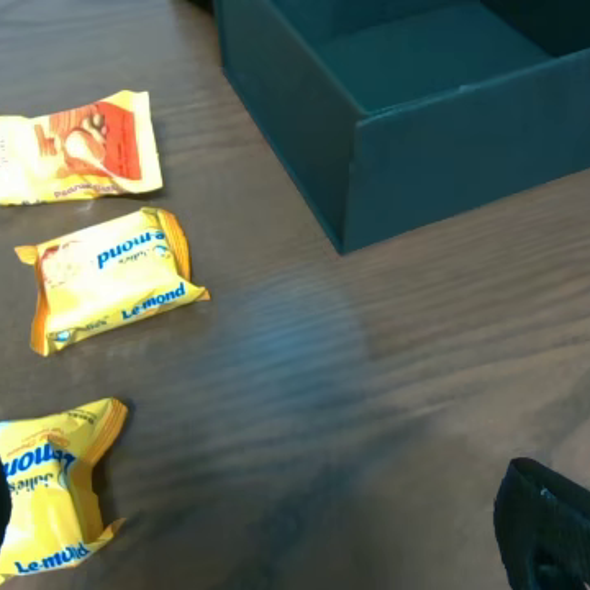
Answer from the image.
Depth-wise, along the approach, the yellow packet near (110, 269) lies in front of the fingers by 6 inches.
Depth-wise, along the approach, the box near (431, 104) lies in front of the fingers by 6 inches.
For a straight-on approach to the box near (431, 104), shift the end effector 3 inches to the right and 2 inches up.
